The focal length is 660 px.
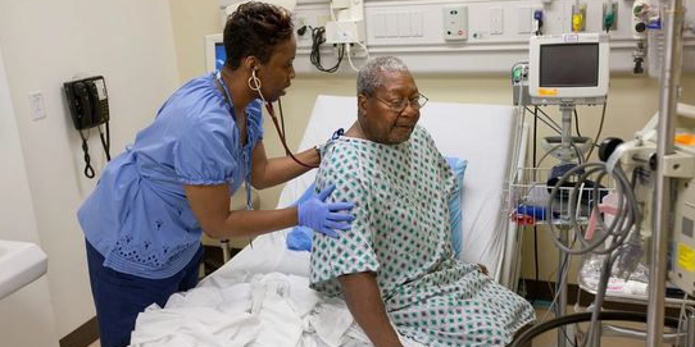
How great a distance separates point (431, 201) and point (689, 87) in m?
1.14

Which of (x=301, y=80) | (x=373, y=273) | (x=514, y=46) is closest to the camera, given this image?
(x=373, y=273)

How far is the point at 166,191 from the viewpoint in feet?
5.66

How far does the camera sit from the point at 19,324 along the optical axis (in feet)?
7.30

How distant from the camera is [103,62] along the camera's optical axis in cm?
270

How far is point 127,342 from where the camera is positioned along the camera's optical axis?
185cm

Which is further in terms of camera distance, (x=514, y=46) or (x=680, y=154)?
(x=514, y=46)

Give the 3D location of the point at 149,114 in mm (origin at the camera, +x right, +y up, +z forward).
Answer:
(-911, 271, 3034)

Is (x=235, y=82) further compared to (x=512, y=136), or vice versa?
(x=512, y=136)

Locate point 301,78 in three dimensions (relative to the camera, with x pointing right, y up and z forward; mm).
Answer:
(-201, 420, 2915)

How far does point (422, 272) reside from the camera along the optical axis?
1.71 meters

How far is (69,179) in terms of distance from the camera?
260 cm

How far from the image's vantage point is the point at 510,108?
2.28 metres

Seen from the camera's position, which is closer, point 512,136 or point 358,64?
point 512,136

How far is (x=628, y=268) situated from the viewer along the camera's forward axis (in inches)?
43.5

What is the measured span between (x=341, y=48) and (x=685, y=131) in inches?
71.1

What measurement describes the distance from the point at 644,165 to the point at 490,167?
3.93 ft

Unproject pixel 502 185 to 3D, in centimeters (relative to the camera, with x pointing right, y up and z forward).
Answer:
(51, -4, 217)

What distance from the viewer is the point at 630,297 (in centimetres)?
189

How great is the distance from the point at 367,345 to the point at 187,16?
2.01m

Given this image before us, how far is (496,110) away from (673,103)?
1438mm

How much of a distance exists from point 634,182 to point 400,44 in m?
1.70

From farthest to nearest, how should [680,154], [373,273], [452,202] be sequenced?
1. [452,202]
2. [373,273]
3. [680,154]
